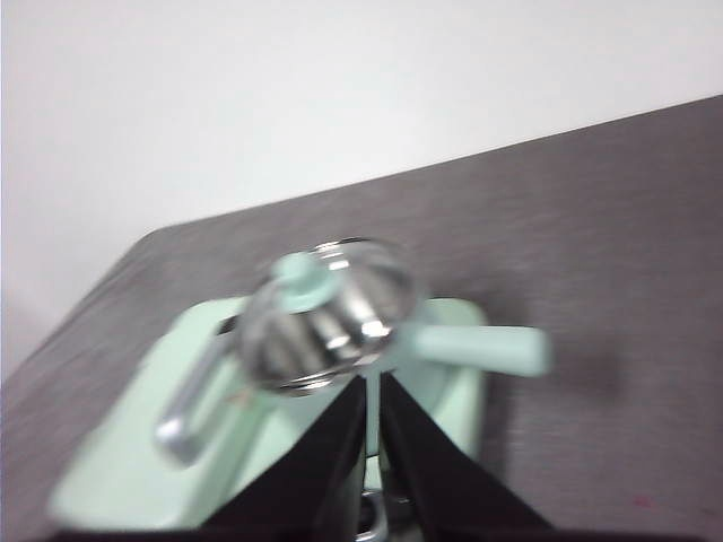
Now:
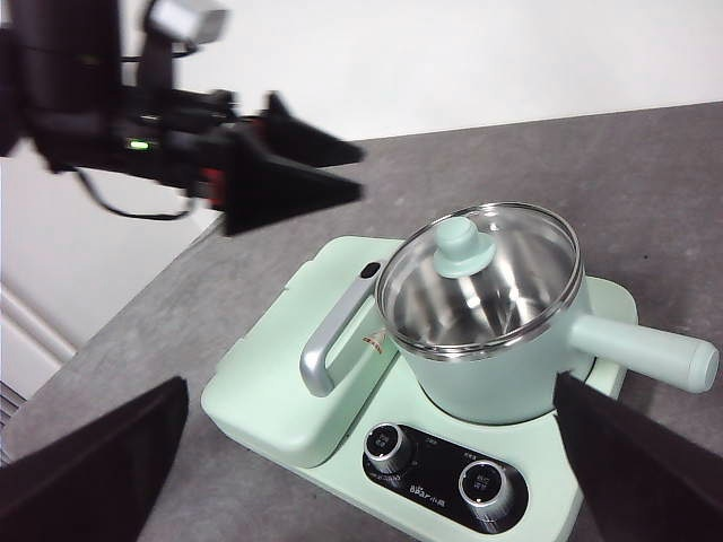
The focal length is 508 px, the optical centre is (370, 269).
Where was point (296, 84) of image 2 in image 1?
[142, 166]
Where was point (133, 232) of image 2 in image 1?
out of view
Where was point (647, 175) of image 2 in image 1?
[476, 209]
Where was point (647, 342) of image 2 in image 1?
[483, 338]
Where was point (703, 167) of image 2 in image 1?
[518, 196]
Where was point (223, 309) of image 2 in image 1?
[76, 409]
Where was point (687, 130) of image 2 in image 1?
[502, 168]
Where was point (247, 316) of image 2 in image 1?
[106, 411]
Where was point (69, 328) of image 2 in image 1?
out of view
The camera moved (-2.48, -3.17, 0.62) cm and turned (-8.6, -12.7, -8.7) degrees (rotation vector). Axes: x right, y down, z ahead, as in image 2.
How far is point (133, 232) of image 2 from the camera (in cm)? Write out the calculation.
Match in image 1: out of view, so can't triangulate
Estimated depth ≈ 149.8 cm
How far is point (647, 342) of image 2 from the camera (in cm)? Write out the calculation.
Match in image 1: (483, 338)
Lens distortion: small
Corrected for the turn = (483, 338) rotated by (8.6, 12.7, 8.7) degrees = (600, 290)
Parallax in y = 290 − 342 = -52 px
Pixels from centre = 290 − 269 = 21 px
Depth = (focal length × move down − pixels from centre × move ahead) ÷ parallax = (508 × (-3.17) − 21 × 0.62) ÷ (-52) = (-1610.36 − 13.02) ÷ (-52) = -1623.38 ÷ (-52) = 31.2 cm
